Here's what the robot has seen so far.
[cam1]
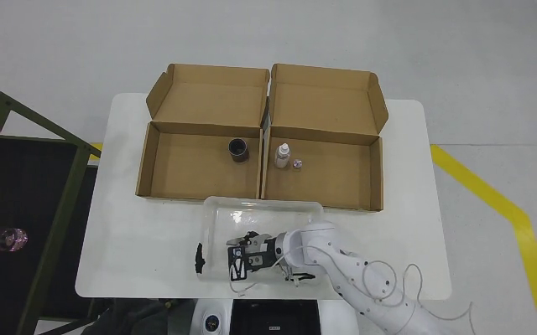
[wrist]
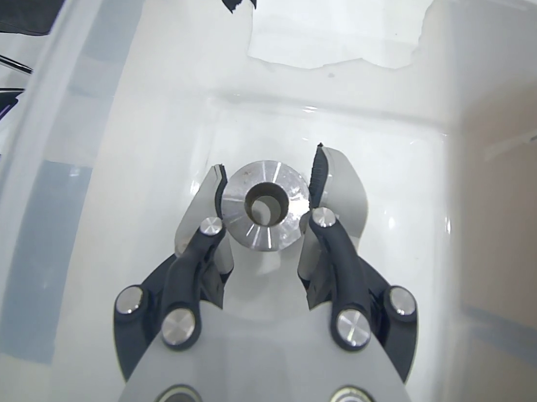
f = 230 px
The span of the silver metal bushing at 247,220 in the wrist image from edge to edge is 3.6 cm.
